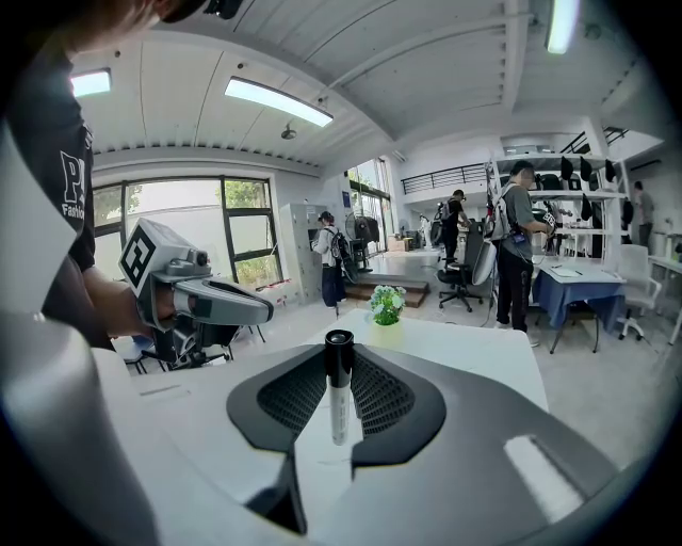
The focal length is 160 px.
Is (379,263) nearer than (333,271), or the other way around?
(333,271)

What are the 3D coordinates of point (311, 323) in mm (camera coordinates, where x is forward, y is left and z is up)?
(2166, 424, -784)

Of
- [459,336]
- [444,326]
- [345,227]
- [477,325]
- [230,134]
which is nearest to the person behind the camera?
[459,336]

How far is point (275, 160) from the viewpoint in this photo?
2610 mm

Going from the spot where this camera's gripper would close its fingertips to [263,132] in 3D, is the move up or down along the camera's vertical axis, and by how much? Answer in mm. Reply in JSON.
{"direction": "up", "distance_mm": 2078}

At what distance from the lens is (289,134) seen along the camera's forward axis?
1585mm

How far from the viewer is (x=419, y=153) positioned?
4942 millimetres

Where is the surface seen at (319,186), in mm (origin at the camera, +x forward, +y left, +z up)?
(3602, 547, 1977)

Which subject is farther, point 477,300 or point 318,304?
point 318,304

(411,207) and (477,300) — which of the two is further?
(411,207)

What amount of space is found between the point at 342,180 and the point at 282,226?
2.44 m

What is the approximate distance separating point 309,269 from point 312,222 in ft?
2.96

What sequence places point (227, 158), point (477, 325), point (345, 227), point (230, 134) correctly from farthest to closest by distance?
point (345, 227) → point (227, 158) → point (230, 134) → point (477, 325)

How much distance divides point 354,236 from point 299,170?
7.020 ft

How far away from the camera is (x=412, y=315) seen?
1960 mm

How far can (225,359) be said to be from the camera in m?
1.43

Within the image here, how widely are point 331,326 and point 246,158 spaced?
10.168 ft

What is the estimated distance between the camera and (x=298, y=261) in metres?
2.76

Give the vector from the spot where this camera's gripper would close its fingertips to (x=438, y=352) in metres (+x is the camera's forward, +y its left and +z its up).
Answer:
(0.284, -0.286, -0.191)

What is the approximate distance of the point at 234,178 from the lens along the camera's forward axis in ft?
7.95

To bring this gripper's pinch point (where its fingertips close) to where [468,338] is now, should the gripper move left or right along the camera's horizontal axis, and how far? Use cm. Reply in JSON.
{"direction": "right", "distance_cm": 40.9}

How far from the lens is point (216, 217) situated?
2303 mm

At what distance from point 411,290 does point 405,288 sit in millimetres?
112

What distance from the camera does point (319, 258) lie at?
3.11 m

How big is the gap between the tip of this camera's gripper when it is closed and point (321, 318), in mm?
2312

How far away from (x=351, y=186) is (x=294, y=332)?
4209mm

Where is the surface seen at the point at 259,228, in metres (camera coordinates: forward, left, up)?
(2.916, 1.625, 0.775)
